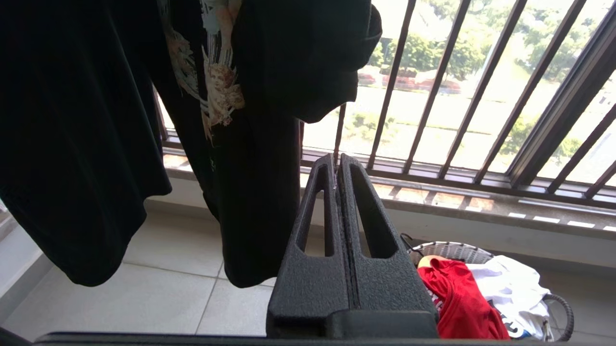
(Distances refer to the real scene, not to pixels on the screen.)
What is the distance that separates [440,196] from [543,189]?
0.350 metres

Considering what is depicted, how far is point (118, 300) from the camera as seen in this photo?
3.353 feet

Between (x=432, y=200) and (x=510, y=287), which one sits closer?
(x=510, y=287)

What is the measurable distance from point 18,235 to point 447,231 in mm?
1421

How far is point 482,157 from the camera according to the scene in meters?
1.069

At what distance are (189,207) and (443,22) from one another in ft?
3.512

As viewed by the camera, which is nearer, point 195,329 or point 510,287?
point 510,287

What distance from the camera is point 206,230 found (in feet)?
4.042

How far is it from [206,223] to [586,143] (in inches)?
52.13

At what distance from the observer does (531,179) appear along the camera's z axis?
1068mm

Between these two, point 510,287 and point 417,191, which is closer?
point 510,287

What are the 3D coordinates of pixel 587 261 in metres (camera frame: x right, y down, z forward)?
(1.028, 0.315, 1.137)

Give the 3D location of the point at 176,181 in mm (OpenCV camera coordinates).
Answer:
(-484, 20, 1149)

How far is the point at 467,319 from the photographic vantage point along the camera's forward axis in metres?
0.638

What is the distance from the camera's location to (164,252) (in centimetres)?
115.3

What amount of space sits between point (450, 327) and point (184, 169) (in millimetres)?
931

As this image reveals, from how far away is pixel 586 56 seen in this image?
2.701 ft

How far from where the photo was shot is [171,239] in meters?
1.193

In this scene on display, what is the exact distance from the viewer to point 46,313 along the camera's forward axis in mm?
975

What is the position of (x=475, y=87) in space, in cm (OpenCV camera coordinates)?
(48.5, -25.7, 90.0)

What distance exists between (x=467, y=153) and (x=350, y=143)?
0.403 m
